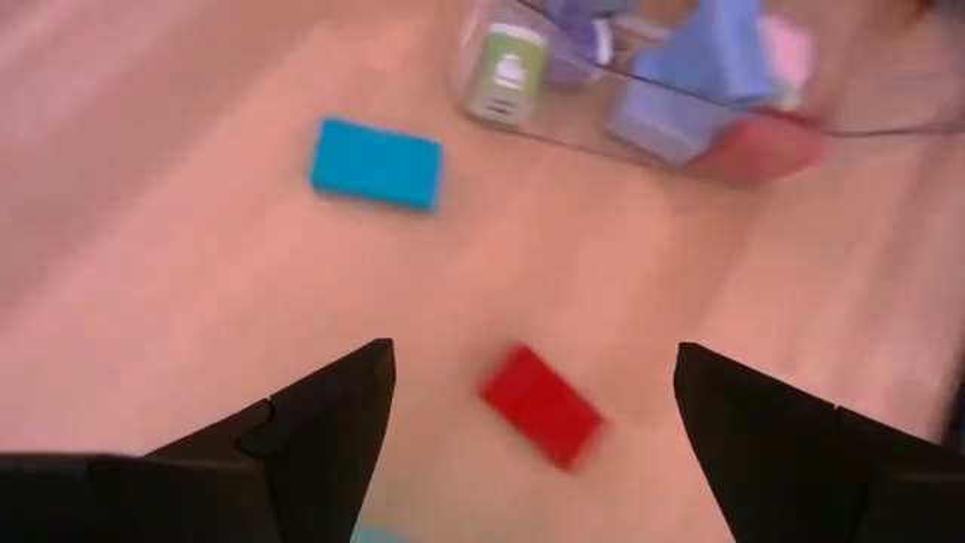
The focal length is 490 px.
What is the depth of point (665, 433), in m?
0.28
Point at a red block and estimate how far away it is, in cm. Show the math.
Location: (528, 392)
Opposite edges: (501, 369), (584, 444)
Size in pixels = √((584 - 501)² + (444 - 369)²) = 112 px
True size ≈ 5.8 cm
Distance from the camera = focal length · true size / size in pixels = 490 · 5.8 / 112 = 25.4 cm
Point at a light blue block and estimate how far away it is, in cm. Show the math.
Location: (377, 165)
Opposite edges: (315, 152), (439, 176)
Size in pixels = √((439 - 315)² + (176 - 152)²) = 126 px
True size ≈ 6.3 cm
Distance from the camera = focal length · true size / size in pixels = 490 · 6.3 / 126 = 24.5 cm
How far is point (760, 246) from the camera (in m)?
0.32
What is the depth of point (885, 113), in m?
0.37
